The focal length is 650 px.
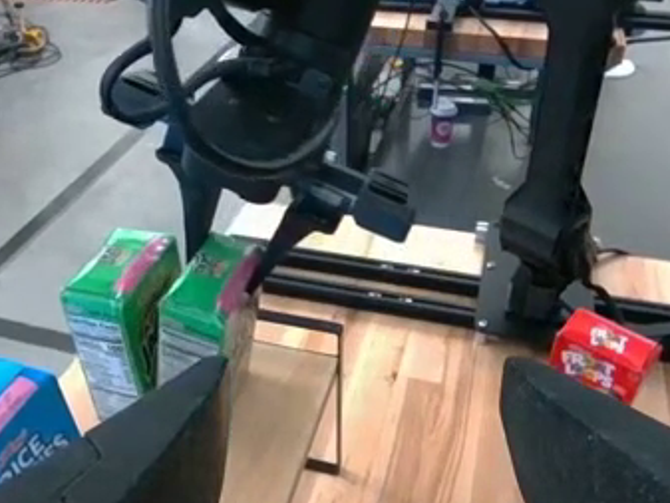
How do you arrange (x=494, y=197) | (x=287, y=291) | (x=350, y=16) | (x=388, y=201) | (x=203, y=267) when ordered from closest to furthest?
(x=350, y=16), (x=388, y=201), (x=203, y=267), (x=287, y=291), (x=494, y=197)

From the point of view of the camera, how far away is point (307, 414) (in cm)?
44.8

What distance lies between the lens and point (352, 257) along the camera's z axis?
0.803m

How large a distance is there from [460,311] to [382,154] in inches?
78.00

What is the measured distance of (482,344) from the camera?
0.711 m

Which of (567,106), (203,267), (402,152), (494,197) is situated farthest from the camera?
(402,152)

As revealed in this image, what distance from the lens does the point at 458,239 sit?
2.810 feet

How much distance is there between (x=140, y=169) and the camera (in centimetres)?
278.3

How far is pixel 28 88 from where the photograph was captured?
3.483 m

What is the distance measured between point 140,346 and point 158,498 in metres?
0.336

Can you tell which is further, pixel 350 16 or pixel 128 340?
pixel 128 340

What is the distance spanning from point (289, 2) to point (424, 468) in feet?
1.409

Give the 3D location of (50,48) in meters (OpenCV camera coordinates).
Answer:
(-1.752, -1.248, 3.946)

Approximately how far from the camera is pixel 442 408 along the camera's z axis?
25.10 inches

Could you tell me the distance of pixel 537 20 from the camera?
161.8 cm

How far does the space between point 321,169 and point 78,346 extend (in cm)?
18.4

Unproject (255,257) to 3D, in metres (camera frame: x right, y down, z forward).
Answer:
(-0.049, 0.004, 0.393)

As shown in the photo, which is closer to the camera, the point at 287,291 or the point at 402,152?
the point at 287,291

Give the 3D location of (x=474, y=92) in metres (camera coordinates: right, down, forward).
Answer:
(0.577, -0.660, 2.722)

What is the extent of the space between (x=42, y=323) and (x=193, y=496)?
2.138 meters

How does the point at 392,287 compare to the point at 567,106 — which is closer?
the point at 567,106

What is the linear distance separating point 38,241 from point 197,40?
193.7 centimetres

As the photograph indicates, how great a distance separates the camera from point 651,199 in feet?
8.151
